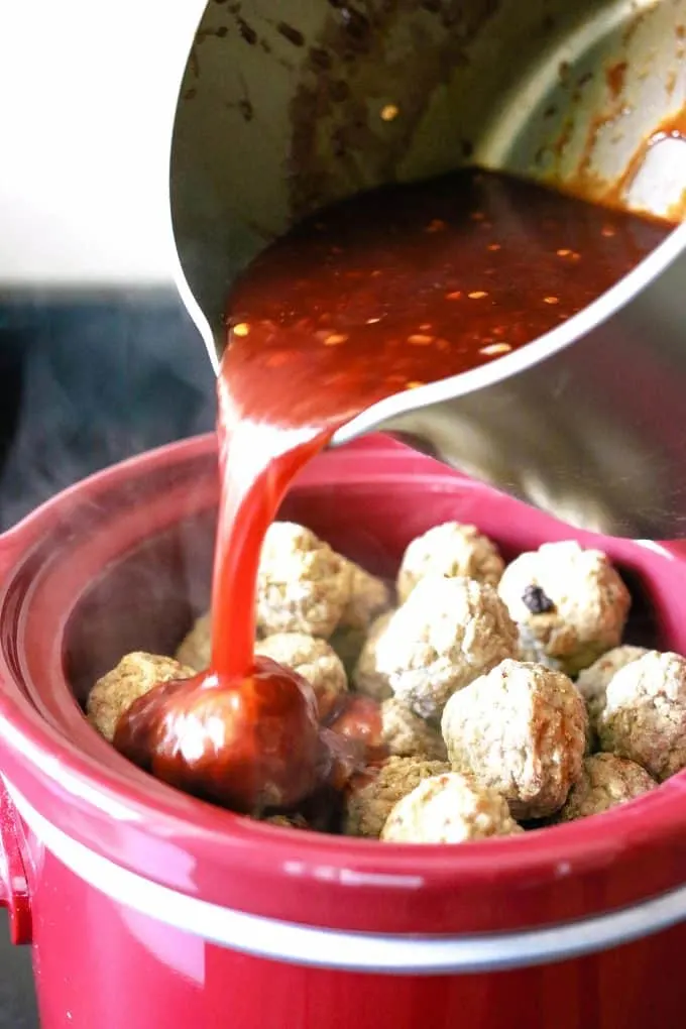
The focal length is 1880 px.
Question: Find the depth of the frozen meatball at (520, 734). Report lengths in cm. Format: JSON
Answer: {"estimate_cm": 37.9}

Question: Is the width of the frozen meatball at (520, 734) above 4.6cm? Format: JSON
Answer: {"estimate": false}

